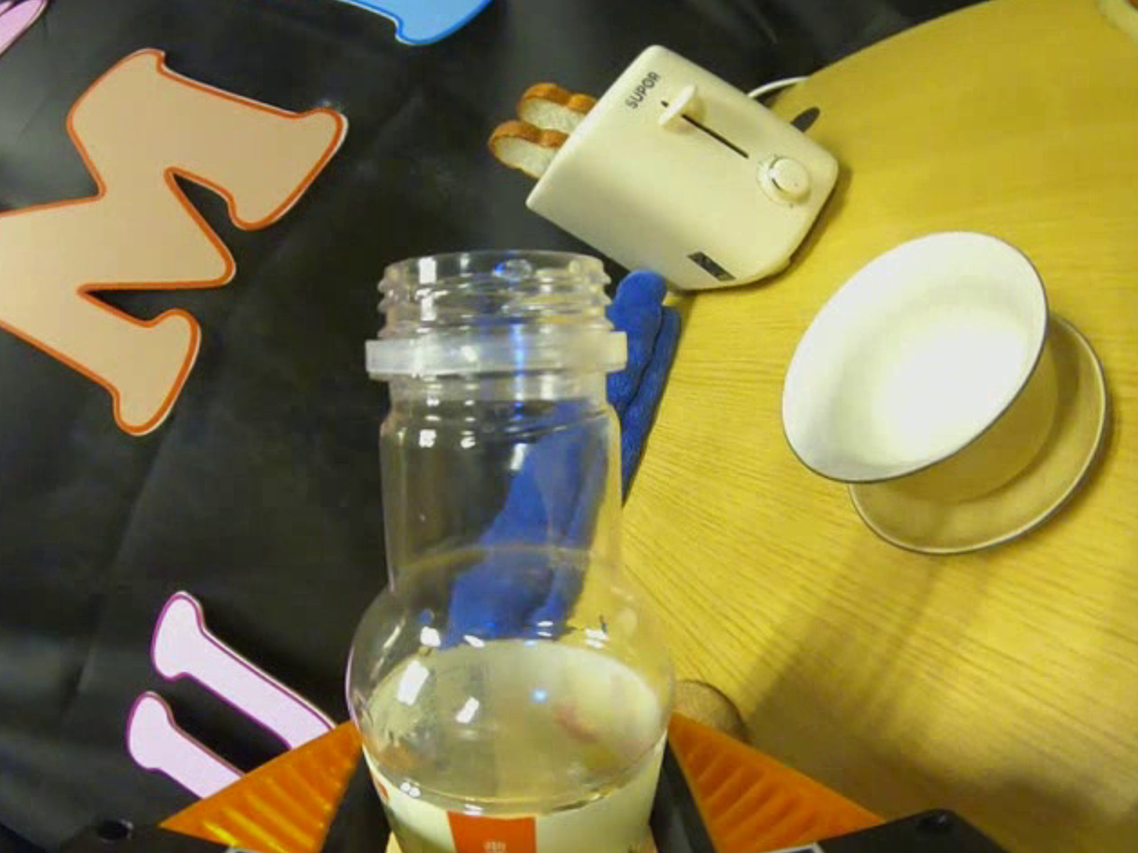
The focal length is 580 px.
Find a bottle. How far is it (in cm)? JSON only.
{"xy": [511, 687], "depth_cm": 8.4}
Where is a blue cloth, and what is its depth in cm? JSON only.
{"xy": [511, 593], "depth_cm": 8.4}
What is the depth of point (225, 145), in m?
0.375
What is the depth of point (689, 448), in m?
0.313
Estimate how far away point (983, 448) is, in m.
0.100
